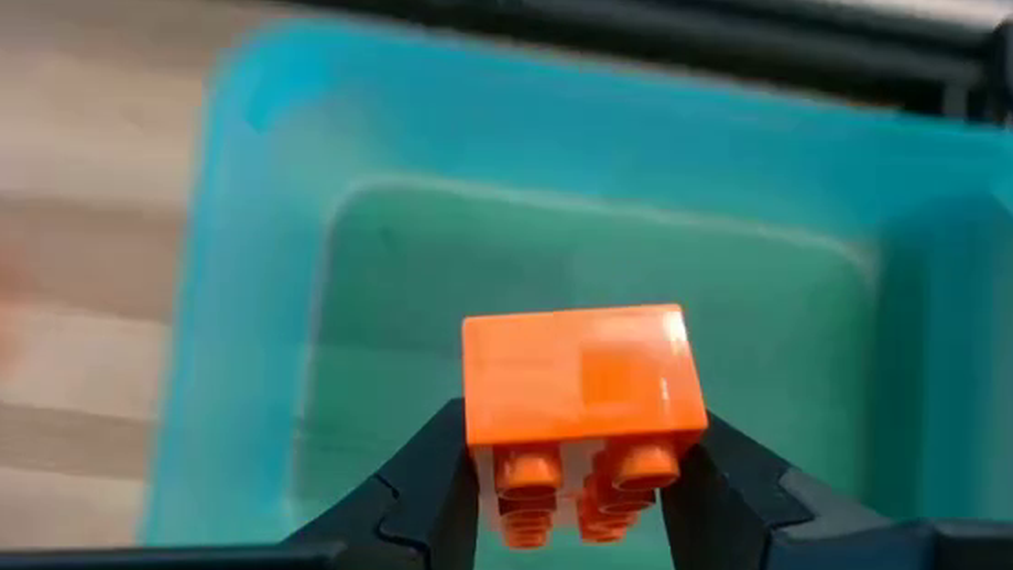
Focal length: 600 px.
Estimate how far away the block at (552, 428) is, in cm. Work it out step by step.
True size ~ 3.1 cm
Edges: (468, 435), (706, 418)
Size in pixels = sqrt((706 - 468)**2 + (435 - 418)**2) = 239 px
Distance from the camera = focal length * true size / size in pixels = 600 * 3.1 / 239 = 7.8 cm
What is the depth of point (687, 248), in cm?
18.5
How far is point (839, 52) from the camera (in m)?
0.175
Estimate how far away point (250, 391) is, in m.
0.150
